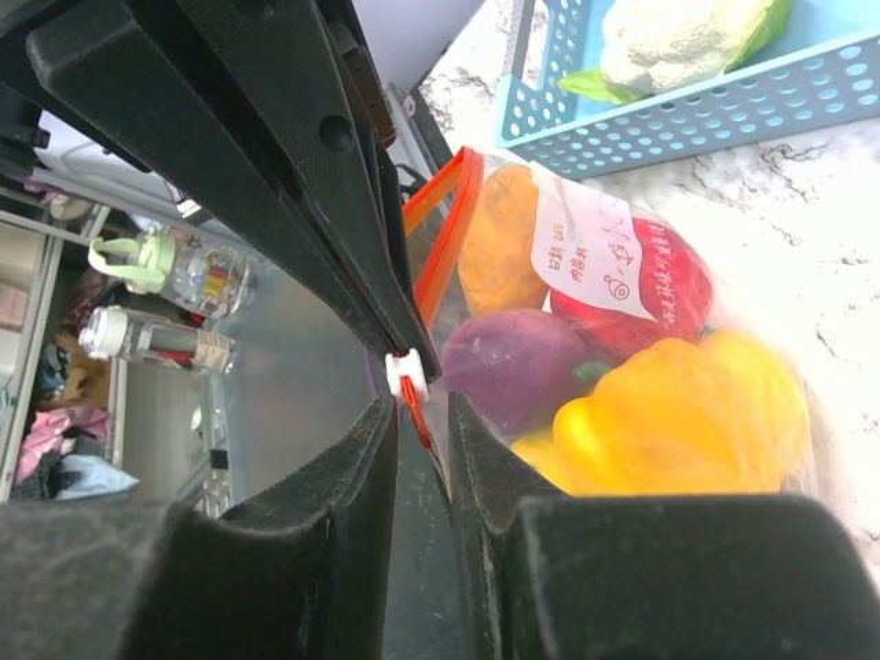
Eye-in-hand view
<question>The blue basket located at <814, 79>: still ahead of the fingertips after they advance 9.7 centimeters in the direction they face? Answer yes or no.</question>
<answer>Yes.</answer>
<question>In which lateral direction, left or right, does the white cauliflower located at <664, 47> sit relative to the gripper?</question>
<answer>Confirmed: right.</answer>
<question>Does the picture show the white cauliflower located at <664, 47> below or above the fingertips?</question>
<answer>In the picture, the white cauliflower located at <664, 47> is above the fingertips.</answer>
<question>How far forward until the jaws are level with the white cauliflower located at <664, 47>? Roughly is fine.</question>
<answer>I'd say 27 centimeters.</answer>
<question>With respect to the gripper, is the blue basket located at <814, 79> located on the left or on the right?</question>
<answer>For the blue basket located at <814, 79>, it's right.</answer>
